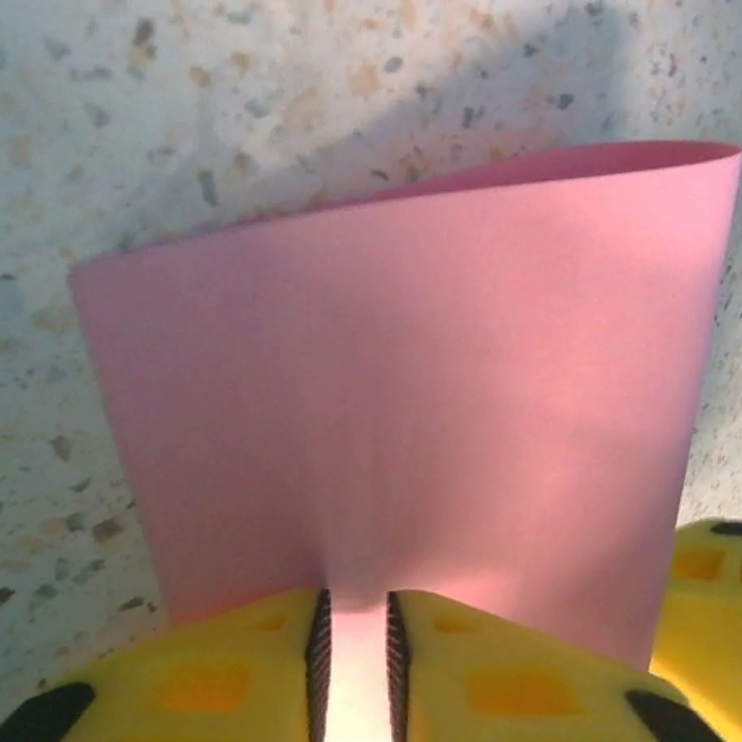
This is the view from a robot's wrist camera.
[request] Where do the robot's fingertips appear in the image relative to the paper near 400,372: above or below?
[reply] below
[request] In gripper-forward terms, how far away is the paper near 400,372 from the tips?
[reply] 0.7 cm
